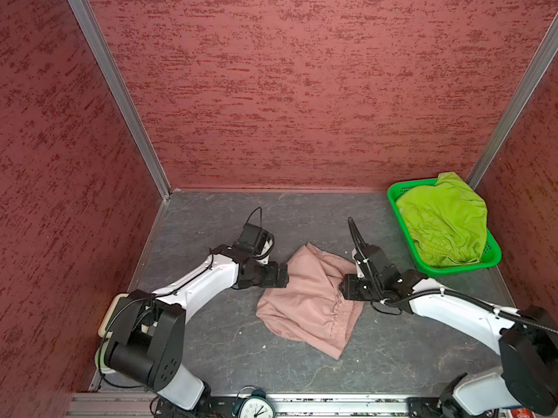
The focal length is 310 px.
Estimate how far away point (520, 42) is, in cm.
85.1
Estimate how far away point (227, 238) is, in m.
1.095
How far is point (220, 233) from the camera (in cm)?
110.8
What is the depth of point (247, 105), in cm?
97.3
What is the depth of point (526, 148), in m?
0.949
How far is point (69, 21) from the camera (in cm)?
75.6
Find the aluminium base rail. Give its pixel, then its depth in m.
(112, 414), 0.768 m
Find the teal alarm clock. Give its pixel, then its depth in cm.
(255, 414), 71.7 cm
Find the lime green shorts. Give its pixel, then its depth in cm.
(445, 221), 108.9 cm
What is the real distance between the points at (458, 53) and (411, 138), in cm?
28.8
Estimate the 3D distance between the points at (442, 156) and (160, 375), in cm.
109.5
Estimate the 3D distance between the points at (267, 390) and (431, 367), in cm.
43.6
